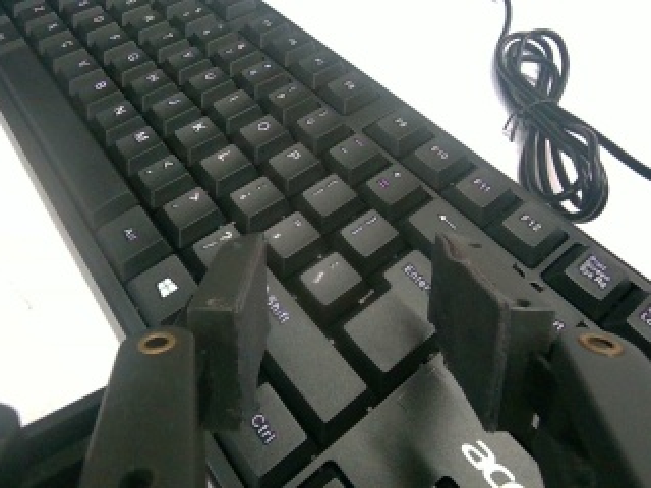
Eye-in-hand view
Which of the surface at (x=517, y=346) and the surface at (x=348, y=43) is at the front, depth-wise? surface at (x=517, y=346)
From the camera, how far is the surface at (x=112, y=421)? Report lengths in cm. Leave out the unit. 5.2
What is the depth value of the surface at (x=243, y=104)? Report lengths in cm. Leave out the unit. 16.6
Estimate the distance from the camera to the surface at (x=210, y=230). Report lengths in cm. Leave out the unit. 13.6
